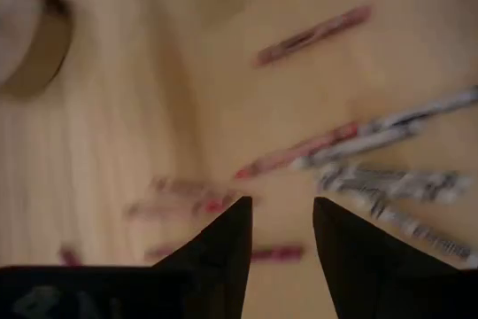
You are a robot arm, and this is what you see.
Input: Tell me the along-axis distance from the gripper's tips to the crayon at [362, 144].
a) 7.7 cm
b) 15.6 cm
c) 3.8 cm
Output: a
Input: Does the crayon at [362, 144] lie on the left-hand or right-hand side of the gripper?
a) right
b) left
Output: a
